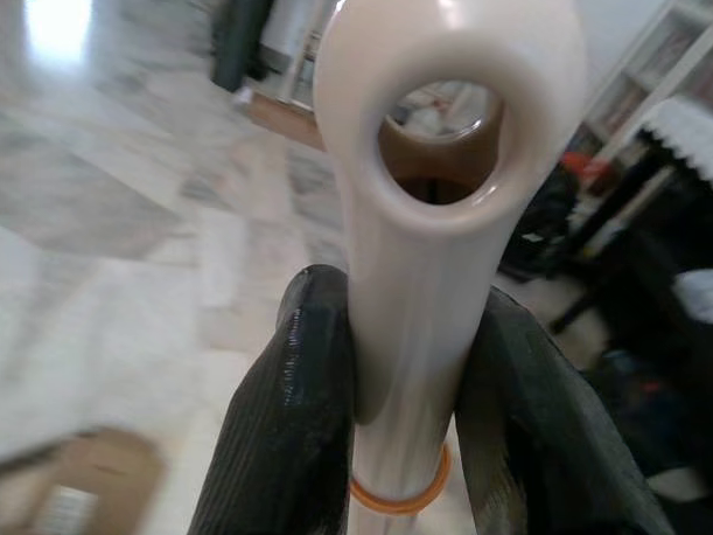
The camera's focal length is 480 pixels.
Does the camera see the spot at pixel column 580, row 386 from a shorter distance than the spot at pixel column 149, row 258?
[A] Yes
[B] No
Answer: [A]
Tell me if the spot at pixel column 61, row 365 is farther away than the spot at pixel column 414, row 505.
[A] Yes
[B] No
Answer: [A]
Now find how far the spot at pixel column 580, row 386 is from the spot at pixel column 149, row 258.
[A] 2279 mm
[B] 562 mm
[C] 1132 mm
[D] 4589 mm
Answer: [C]
